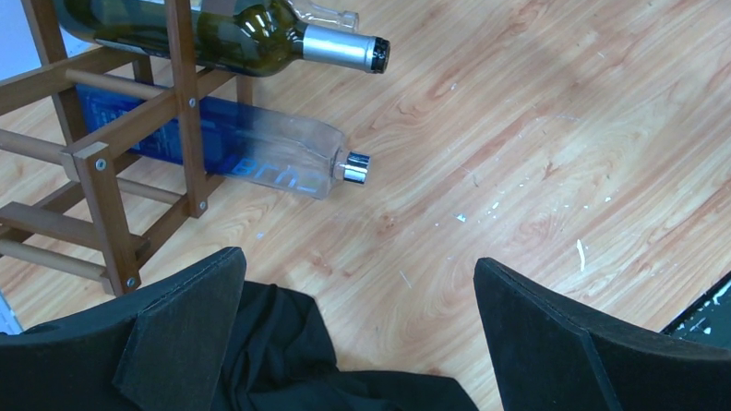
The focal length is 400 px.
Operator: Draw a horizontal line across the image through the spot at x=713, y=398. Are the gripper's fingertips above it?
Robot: Yes.
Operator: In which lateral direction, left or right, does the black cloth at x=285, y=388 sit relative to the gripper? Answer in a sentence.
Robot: From the hand's current position, the black cloth at x=285, y=388 is to the left.
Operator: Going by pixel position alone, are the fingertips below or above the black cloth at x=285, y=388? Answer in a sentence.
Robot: In the shot, the fingertips are above the black cloth at x=285, y=388.
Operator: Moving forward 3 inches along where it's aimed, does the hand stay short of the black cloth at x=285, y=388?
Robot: no
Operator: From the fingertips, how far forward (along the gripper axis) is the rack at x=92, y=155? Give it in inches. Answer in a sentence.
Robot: In the pointing direction, the distance still to close between the jaws and the rack is 3.6 inches.
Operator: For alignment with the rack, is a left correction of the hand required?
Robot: yes
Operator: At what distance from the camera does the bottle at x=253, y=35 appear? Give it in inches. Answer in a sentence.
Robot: The bottle at x=253, y=35 lies at roughly 12.5 inches from the camera.
